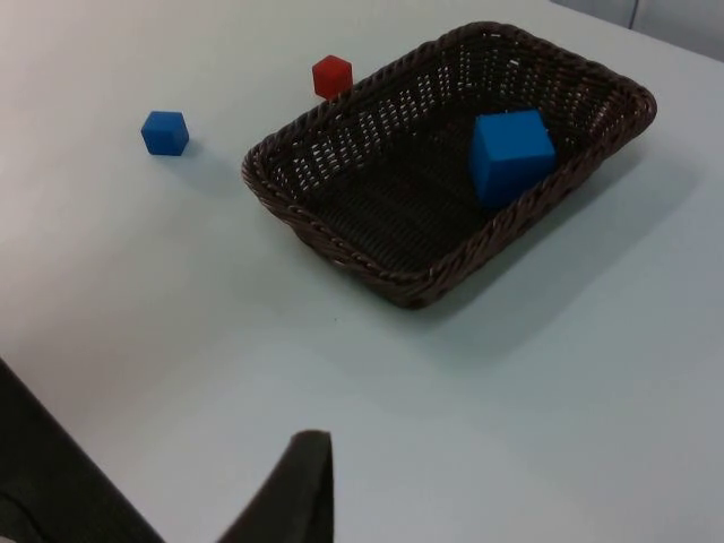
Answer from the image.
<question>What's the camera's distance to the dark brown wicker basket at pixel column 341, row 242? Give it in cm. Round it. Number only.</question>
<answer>46</answer>
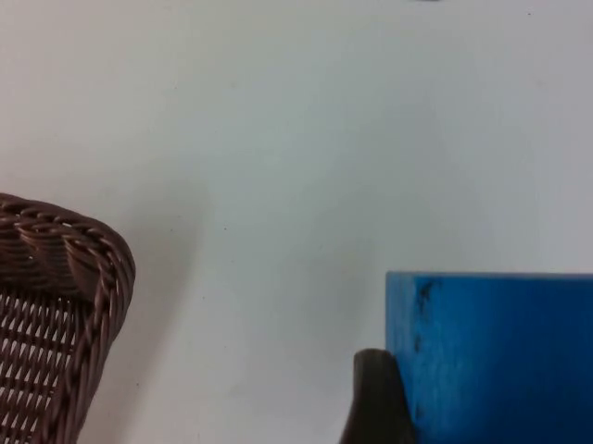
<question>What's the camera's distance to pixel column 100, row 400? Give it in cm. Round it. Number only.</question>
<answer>42</answer>
